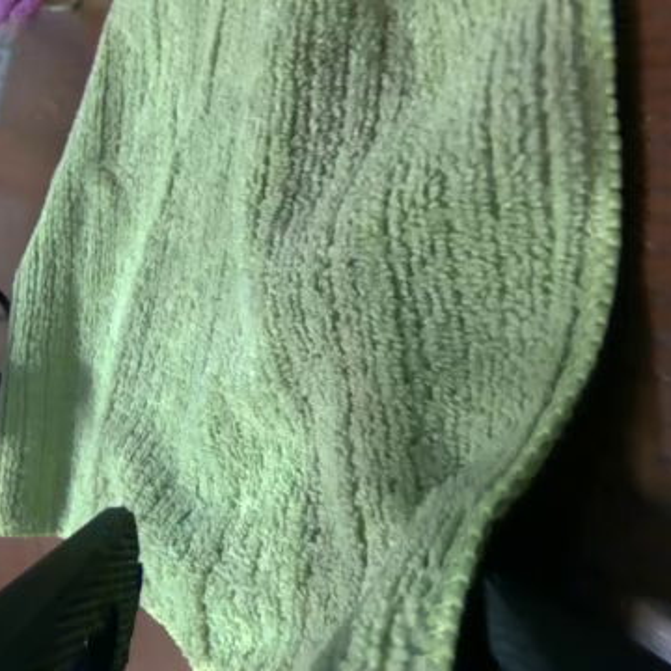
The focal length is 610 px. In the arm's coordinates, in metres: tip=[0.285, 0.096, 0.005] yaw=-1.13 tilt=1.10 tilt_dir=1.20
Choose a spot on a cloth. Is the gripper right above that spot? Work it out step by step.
Cloth: pixel (312, 297)
Where the gripper would land: (368, 550)
Offset right in the picture ≈ -0.001 m
Offset up in the picture ≈ 0.045 m
Picture right, in the arm's axes = (cos(yaw), sin(yaw)) = (cos(-1.13), sin(-1.13)) = (0.427, -0.904)
Picture up, in the arm's axes = (-sin(yaw), cos(yaw)) = (0.904, 0.427)
Move = offset right × picture right + offset up × picture up = -0.001 × (0.427, -0.904) + 0.045 × (0.904, 0.427) = (0.040, 0.020) m
Target = tip + move = (0.285, 0.096) + (0.040, 0.020) = (0.325, 0.116) m
Length of the move = √(0.040² + 0.020²) = 0.045 m
Lined up (within 0.02 m)? 0.045 ≥ 0.02, so no
